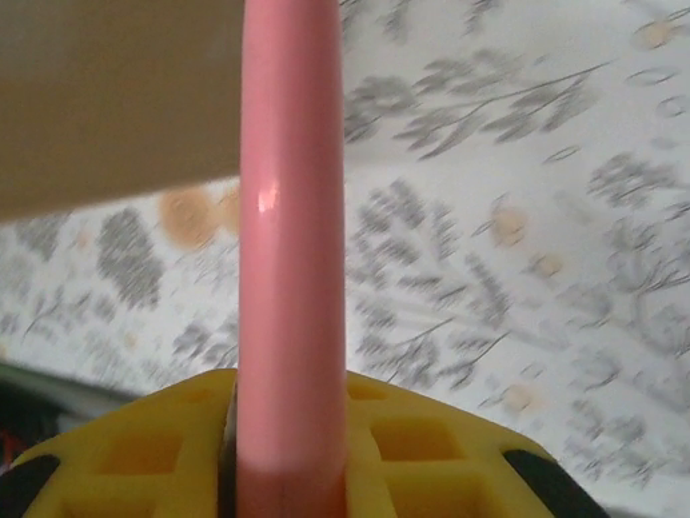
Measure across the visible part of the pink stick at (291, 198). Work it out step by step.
True size ≈ 1.2 cm
Edges: (242, 198), (342, 198)
Size in pixels = 342 - 242 = 100 px
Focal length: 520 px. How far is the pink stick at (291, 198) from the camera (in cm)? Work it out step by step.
Distance = focal length × true size / size in pixels = 520 × 1.2 / 100 = 6.2 cm
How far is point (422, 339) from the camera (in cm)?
21.8
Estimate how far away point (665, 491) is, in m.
0.177
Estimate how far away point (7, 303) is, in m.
0.409
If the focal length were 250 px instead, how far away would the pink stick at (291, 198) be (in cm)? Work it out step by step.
Distance = focal length × true size / size in pixels = 250 × 1.2 / 100 = 3.0 cm
